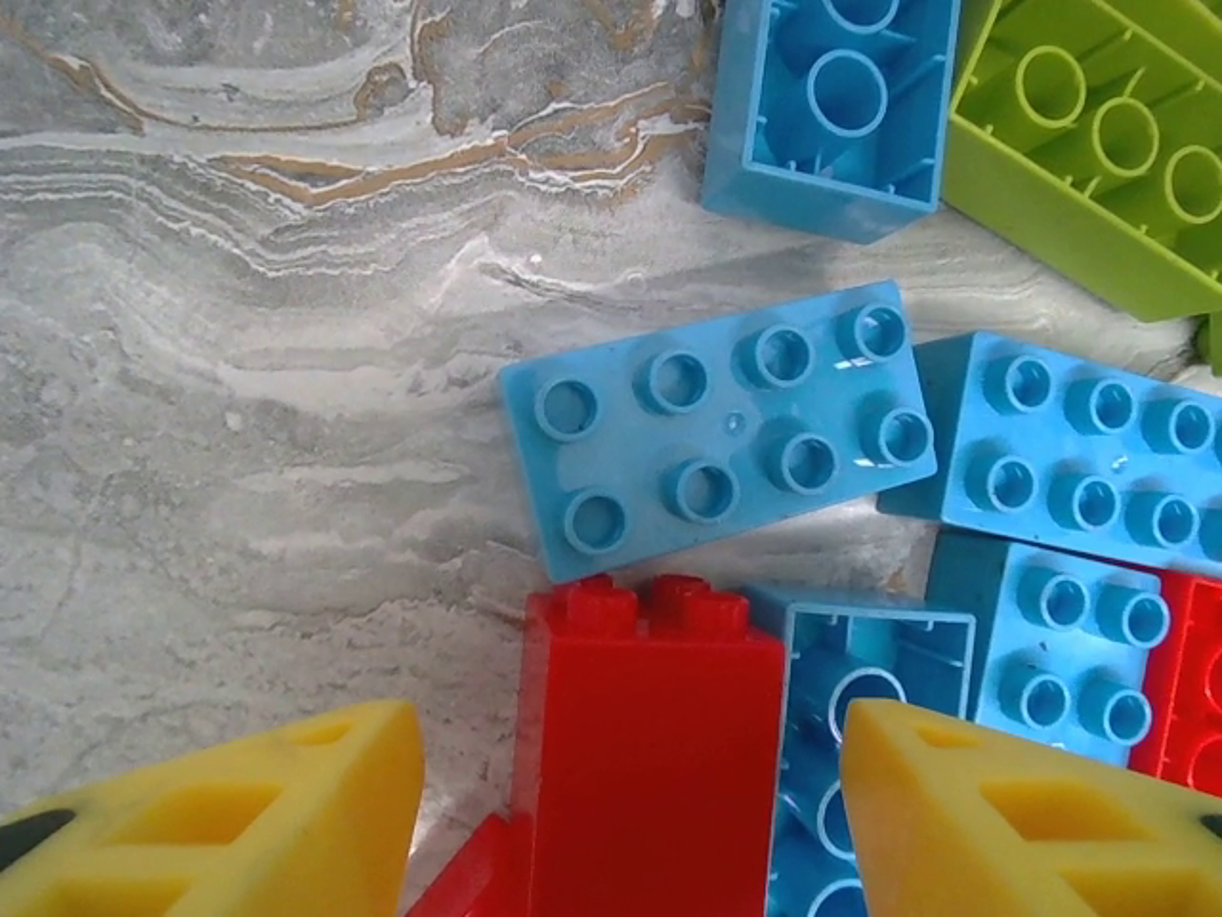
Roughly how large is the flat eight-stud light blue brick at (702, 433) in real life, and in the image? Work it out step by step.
Physical span ≈ 6.3 cm
Edges: (524, 476), (920, 381)
Apparent span = sqrt((920 - 524)^2 + (476 - 381)^2) = 407 px
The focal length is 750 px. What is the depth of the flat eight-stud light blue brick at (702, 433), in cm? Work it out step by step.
Depth = focal length * physical span / apparent span = 750 * 6.3 / 407 = 11.6 cm
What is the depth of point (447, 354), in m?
0.120
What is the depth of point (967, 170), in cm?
12.3
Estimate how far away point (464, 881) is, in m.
0.111
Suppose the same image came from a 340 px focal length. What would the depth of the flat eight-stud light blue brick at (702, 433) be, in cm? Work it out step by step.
Depth = focal length * physical span / apparent span = 340 * 6.3 / 407 = 5.3 cm
